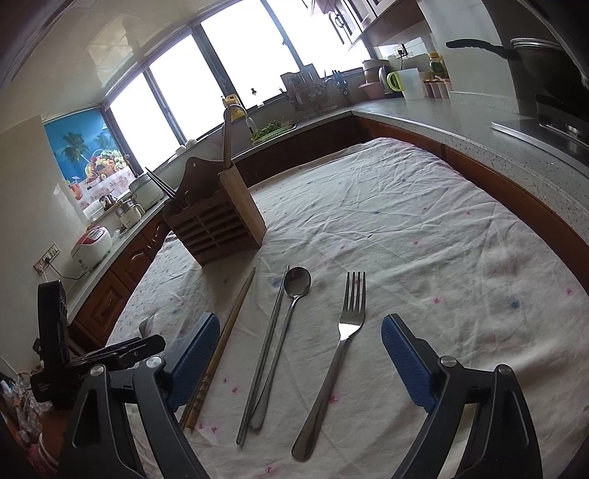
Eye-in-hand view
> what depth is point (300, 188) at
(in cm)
About 50.5 centimeters.
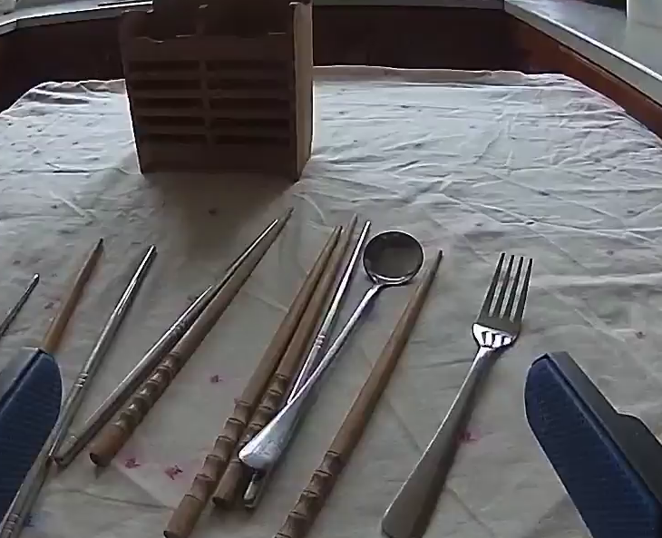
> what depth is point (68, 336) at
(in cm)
About 27.2 centimeters.
